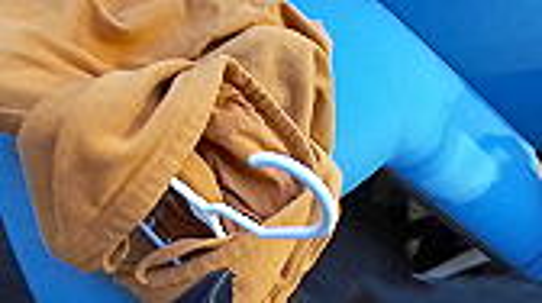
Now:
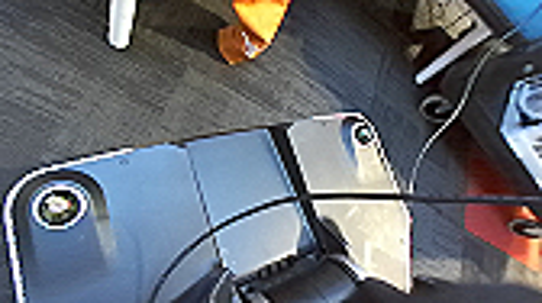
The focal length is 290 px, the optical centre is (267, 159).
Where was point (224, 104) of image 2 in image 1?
out of view
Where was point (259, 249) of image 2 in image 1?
out of view
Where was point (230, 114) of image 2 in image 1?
out of view
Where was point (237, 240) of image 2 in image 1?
out of view
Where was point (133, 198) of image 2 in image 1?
out of view
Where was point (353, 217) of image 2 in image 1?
out of view
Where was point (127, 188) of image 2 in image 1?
out of view
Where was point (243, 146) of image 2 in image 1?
out of view
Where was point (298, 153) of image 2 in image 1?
out of view
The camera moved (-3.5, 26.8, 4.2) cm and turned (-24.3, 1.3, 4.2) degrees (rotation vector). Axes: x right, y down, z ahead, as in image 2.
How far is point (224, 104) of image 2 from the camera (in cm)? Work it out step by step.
In image 1: out of view, so can't triangulate
Depth by eye ≈ 80.5 cm
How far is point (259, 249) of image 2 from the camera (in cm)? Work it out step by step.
In image 1: out of view, so can't triangulate
Depth by eye ≈ 49.2 cm
